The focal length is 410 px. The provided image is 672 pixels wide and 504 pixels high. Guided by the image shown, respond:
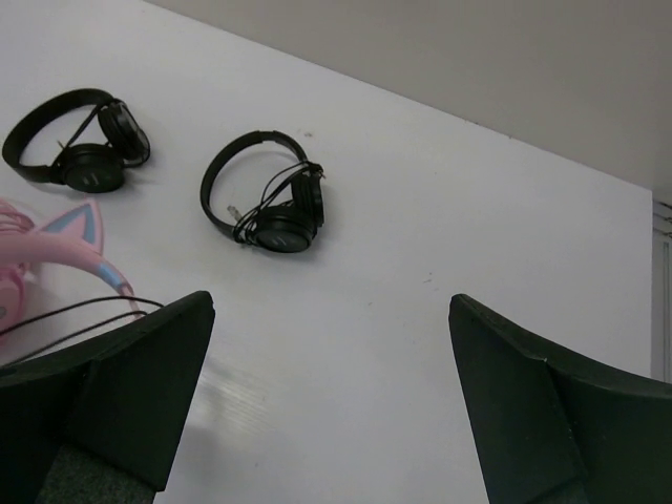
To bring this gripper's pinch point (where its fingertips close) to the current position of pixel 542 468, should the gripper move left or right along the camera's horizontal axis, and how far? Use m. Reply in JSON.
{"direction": "right", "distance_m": 0.044}

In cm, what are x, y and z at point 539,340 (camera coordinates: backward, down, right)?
(-9.6, 2.1, 4.5)

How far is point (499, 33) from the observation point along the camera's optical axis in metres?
0.518

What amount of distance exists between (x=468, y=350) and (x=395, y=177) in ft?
1.560

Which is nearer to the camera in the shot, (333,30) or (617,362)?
(617,362)

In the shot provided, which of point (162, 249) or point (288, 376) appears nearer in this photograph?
point (288, 376)

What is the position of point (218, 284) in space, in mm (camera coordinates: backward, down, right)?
(-481, 41, -147)

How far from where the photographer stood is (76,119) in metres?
0.560

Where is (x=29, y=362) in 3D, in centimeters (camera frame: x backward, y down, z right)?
(-8.0, 2.2, -6.2)

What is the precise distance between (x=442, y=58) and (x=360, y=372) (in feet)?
1.441

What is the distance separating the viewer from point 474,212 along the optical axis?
0.572 meters

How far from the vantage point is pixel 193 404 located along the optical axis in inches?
16.55

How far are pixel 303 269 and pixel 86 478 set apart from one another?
0.424 m

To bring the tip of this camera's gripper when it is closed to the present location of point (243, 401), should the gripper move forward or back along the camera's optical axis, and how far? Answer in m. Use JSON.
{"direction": "forward", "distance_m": 0.278}

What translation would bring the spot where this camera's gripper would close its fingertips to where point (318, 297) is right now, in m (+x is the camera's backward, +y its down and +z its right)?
(-0.340, 0.038, -0.025)

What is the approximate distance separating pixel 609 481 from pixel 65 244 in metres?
0.336

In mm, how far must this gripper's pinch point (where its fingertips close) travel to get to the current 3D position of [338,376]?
324

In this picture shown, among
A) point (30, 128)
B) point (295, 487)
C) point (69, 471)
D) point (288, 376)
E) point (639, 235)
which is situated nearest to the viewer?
point (69, 471)

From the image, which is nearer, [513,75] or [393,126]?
[513,75]

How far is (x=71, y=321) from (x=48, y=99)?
13.31 inches

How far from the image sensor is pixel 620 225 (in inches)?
23.41

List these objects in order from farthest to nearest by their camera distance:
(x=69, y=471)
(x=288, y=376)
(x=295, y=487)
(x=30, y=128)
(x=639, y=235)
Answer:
(x=639, y=235) > (x=30, y=128) > (x=288, y=376) > (x=295, y=487) > (x=69, y=471)

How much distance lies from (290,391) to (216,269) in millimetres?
166

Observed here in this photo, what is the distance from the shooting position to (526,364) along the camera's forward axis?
0.086 m

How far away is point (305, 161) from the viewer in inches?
20.45

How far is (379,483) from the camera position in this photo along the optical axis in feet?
1.339

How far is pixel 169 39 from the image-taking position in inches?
25.65
